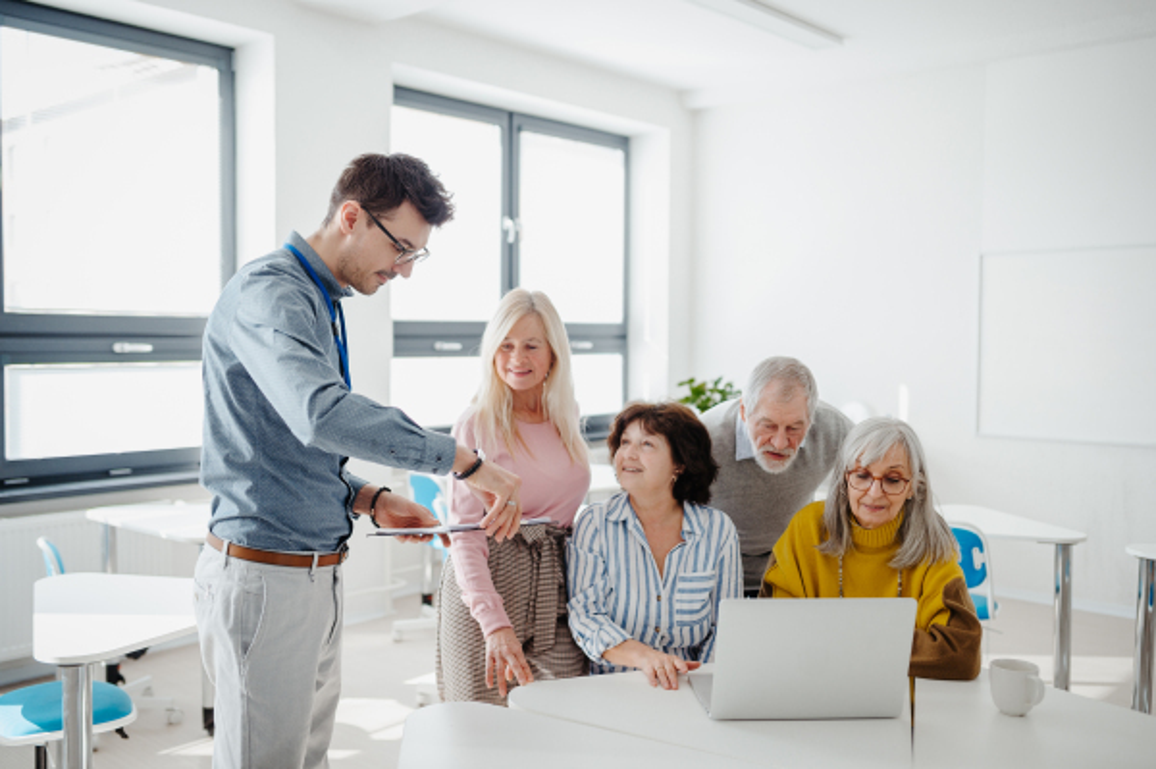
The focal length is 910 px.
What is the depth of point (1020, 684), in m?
1.59
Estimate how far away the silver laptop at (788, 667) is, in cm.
148.1
